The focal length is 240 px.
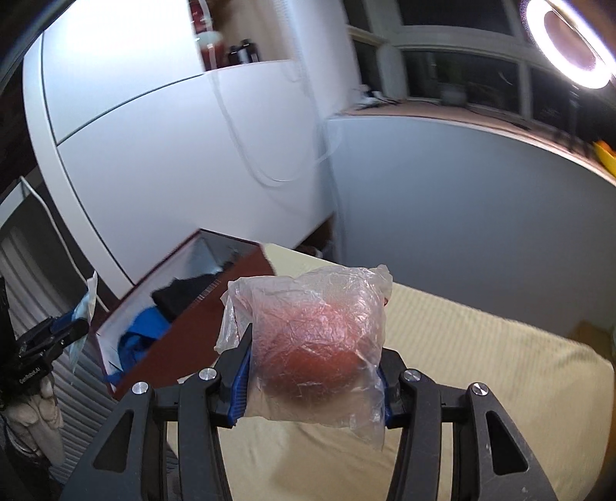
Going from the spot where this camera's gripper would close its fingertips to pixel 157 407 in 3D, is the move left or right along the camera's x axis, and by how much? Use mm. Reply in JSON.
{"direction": "left", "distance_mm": 53}

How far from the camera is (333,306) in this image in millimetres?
88

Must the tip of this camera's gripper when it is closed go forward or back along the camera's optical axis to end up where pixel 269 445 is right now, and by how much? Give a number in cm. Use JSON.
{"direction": "forward", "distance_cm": 8.1}

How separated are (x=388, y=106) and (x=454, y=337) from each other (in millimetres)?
775

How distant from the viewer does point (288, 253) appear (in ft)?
1.536

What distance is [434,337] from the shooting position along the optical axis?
0.267 m

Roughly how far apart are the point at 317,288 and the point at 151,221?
1.266ft

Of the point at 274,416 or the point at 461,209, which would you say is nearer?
the point at 274,416

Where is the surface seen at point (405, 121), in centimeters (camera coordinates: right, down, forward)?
(23.0, -34.5, 45.4)

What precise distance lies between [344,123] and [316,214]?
287 millimetres

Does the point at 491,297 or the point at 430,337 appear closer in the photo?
the point at 430,337

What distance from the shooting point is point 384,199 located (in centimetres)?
64.1

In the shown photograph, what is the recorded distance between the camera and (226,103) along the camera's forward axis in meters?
0.373

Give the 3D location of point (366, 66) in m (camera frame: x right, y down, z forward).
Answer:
(0.287, -1.004, 0.843)

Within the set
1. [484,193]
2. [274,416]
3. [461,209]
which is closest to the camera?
[274,416]

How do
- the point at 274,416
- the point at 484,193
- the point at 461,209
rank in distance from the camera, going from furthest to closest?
the point at 461,209 > the point at 484,193 > the point at 274,416

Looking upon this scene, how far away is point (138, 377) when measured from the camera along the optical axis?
20.7 centimetres

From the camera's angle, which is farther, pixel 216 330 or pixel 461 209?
pixel 461 209

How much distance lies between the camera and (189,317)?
0.261 m

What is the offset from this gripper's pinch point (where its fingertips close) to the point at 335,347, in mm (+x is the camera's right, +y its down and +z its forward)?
(8, -9, -52)

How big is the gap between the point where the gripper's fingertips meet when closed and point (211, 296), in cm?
19.7

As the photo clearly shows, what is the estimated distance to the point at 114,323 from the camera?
0.308 meters

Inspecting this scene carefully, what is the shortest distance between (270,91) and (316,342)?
1.863ft

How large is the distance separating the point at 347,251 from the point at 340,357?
2.711 feet

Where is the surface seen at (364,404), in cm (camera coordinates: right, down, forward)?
(2.0, 5.0, 7.4)

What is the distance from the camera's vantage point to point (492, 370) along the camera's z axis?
0.677 feet

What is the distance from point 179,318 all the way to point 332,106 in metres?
0.690
